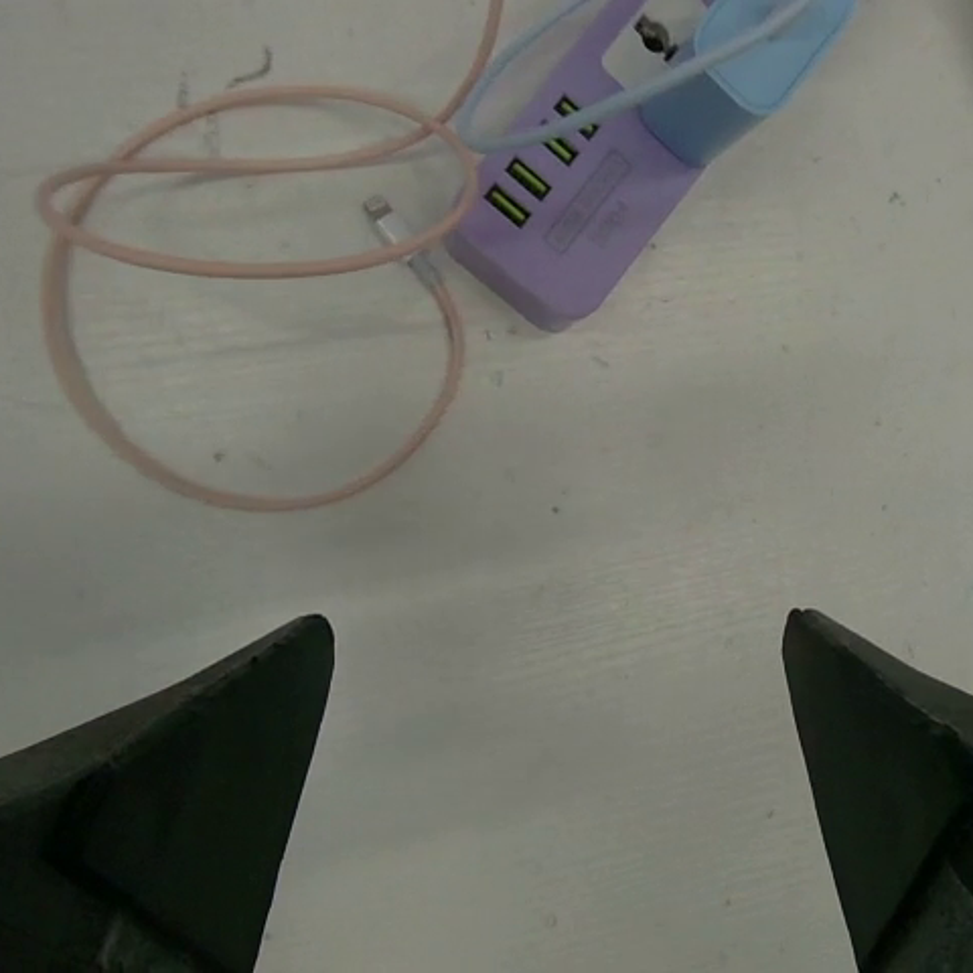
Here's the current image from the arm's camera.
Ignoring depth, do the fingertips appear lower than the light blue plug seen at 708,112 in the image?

Yep.

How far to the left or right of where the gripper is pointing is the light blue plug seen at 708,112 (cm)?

right 3.5

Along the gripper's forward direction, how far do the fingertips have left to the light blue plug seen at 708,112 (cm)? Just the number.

11.7

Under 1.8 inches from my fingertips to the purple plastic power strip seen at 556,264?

Nope.

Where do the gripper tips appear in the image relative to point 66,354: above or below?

Below.

